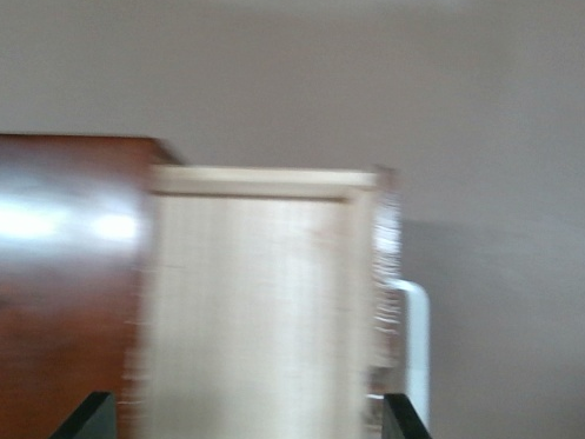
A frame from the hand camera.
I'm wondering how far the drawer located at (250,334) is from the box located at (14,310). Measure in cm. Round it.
It's about 17 centimetres.
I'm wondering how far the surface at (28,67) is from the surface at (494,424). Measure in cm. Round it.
It's about 66 centimetres.
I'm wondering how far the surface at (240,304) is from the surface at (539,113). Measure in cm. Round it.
It's about 39 centimetres.
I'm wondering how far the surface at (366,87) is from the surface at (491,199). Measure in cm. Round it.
It's about 18 centimetres.
